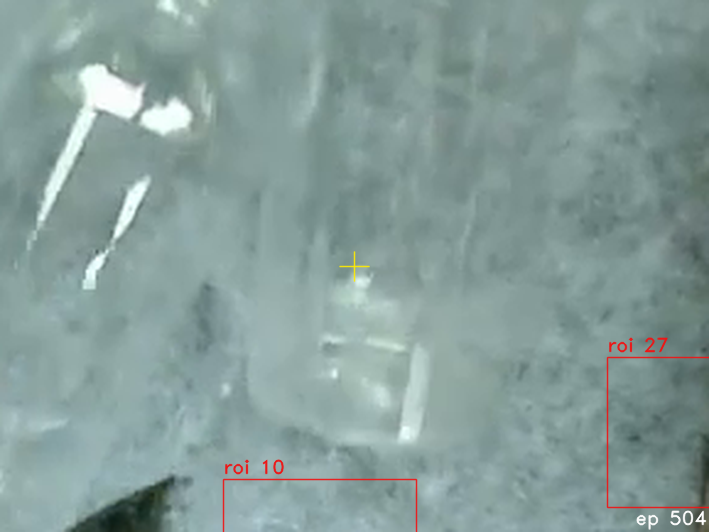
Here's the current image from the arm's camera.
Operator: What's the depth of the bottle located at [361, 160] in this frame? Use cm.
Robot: Roughly 18 cm.
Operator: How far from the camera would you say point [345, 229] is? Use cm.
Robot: That's 19 cm.
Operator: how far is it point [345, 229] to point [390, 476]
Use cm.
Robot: I'd say 5 cm.
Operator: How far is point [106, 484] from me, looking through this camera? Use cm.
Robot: 20 cm from the camera.
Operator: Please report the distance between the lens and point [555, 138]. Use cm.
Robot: It's about 19 cm away.
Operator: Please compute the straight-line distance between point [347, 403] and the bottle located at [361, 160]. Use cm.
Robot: Approximately 4 cm.
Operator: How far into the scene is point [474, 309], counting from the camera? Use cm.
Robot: About 19 cm.
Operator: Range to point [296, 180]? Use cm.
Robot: Point [296, 180] sits about 19 cm away.
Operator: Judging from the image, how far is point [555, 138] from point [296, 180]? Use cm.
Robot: That's roughly 4 cm.
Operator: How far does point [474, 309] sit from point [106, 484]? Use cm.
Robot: About 7 cm apart.
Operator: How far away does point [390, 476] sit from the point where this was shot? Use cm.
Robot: 20 cm or so.
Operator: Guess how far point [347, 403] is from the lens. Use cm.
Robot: Somewhere near 20 cm.
